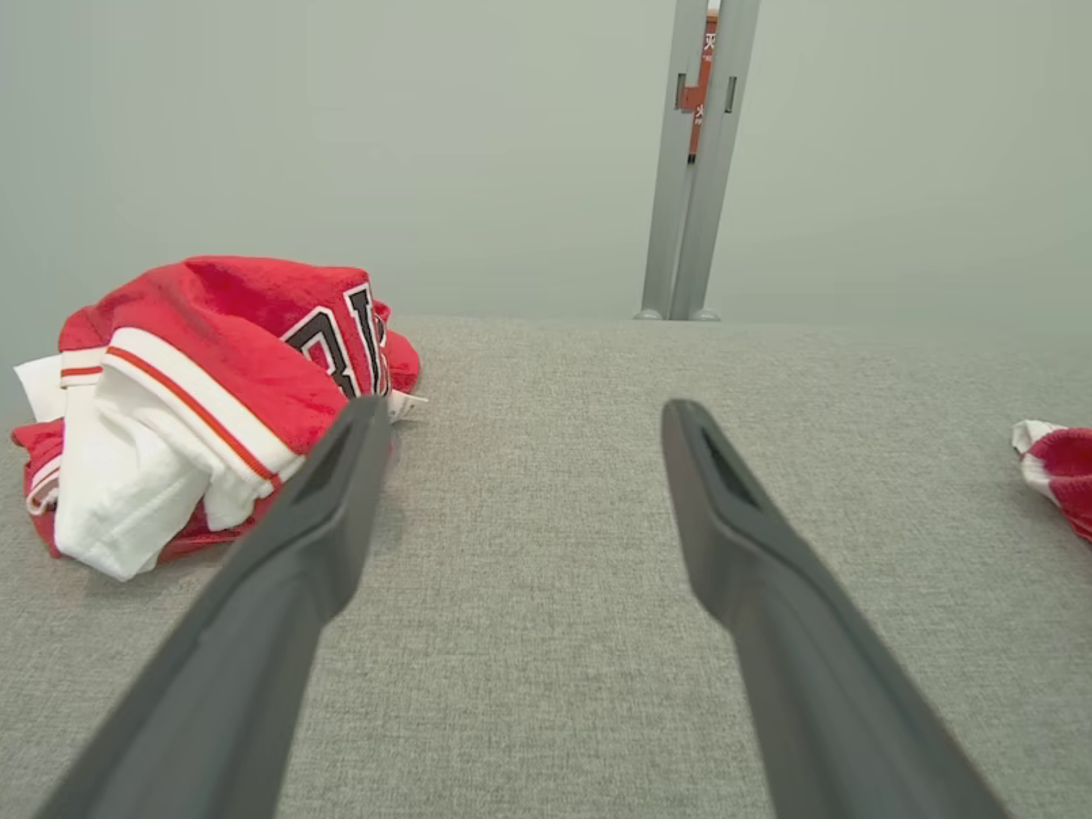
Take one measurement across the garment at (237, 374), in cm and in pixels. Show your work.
True size ≈ 16.0 cm
Opposite edges: (27, 503), (371, 293)
Size in pixels = √((371 − 27)² + (503 − 293)²) = 403 px
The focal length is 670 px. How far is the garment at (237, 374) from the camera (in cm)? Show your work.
Distance from the camera = focal length × true size / size in pixels = 670 × 16.0 / 403 = 26.6 cm
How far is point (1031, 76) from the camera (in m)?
0.66
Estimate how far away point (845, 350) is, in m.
0.42
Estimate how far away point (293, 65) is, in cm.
65.9
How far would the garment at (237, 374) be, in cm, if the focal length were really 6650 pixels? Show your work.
Distance from the camera = focal length × true size / size in pixels = 6650 × 16.0 / 403 = 264.0 cm
